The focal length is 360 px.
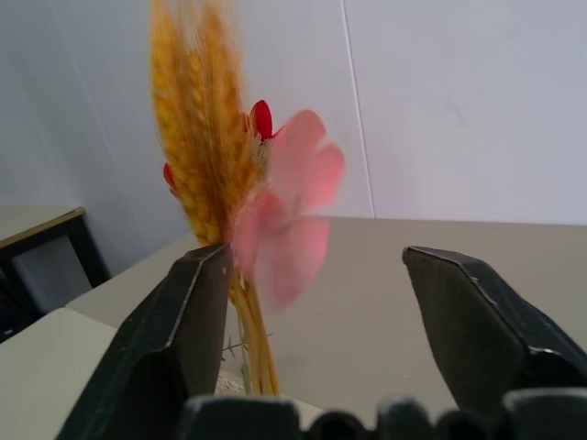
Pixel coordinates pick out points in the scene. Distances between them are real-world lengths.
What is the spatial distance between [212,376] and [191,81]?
0.089 m

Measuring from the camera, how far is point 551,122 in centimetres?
46.9

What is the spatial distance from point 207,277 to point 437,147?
0.559 meters

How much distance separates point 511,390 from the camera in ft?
0.207

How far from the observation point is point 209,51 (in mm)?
116

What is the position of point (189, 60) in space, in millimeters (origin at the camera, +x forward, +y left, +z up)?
(116, 32, 52)

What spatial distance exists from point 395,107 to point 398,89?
0.092ft

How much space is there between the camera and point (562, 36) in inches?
16.91

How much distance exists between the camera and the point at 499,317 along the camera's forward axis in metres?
0.064

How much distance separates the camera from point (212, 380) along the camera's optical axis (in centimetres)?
7.7

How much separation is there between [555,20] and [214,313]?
0.546 meters

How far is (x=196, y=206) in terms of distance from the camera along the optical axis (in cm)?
12.3

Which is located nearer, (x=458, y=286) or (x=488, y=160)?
(x=458, y=286)

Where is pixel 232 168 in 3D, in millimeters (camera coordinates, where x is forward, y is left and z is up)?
(120, 19, 17)

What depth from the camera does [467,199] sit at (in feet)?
1.870

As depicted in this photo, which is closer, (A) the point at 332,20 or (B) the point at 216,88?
(B) the point at 216,88

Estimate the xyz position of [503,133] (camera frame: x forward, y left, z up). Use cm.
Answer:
(50.5, -30.3, 12.2)

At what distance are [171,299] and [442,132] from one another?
567 mm

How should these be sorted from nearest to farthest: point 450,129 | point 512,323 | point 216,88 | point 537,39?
point 512,323 → point 216,88 → point 537,39 → point 450,129

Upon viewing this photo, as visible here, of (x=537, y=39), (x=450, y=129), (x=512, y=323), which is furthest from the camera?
(x=450, y=129)

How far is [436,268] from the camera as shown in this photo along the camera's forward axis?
86mm

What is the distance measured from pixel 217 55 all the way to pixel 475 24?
1.609 feet

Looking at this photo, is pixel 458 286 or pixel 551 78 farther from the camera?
pixel 551 78
